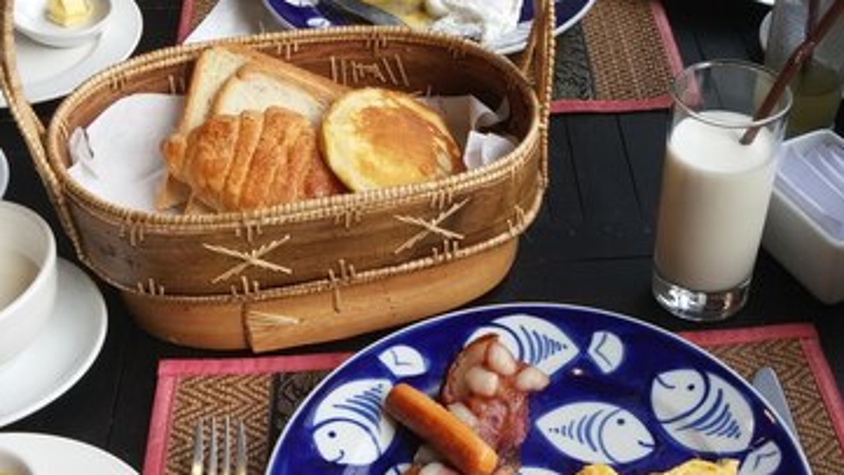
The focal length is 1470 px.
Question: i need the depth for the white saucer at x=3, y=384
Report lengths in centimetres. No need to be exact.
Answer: The camera is 75 centimetres from the white saucer at x=3, y=384.

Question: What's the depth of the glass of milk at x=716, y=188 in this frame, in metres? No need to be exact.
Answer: Its depth is about 0.76 metres.

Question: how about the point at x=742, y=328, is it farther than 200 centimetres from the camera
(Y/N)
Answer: N

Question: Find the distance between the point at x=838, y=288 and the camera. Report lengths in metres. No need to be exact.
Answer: The depth is 0.81 metres.

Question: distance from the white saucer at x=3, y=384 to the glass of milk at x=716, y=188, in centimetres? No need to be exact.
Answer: ~38 centimetres

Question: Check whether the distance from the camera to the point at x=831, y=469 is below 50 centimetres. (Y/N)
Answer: N

